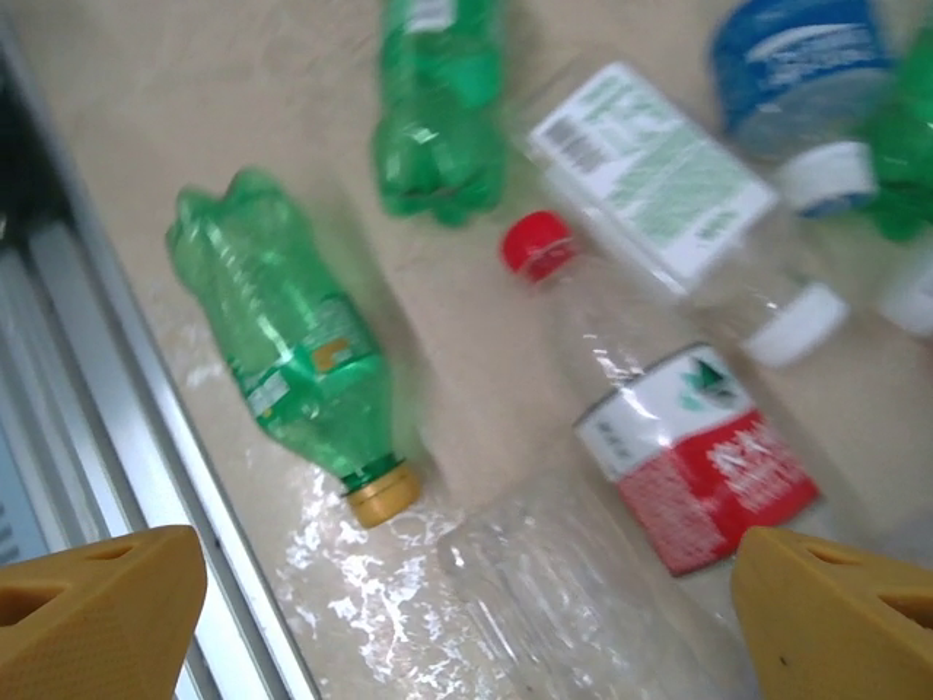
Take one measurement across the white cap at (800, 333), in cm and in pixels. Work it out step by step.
True size ≈ 2.0 cm
Edges: (780, 310), (814, 349)
Size in the image = sqrt((814 - 780)^2 + (349 - 310)^2) = 52 px
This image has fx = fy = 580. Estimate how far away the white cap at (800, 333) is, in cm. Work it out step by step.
Distance = focal length * true size / size in the image = 580 * 2.0 / 52 = 22.3 cm
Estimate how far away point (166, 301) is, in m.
0.301
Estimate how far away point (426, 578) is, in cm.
26.0
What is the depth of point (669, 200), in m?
0.238
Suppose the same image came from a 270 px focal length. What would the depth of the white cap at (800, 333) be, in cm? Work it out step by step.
Distance = focal length * true size / size in the image = 270 * 2.0 / 52 = 10.4 cm
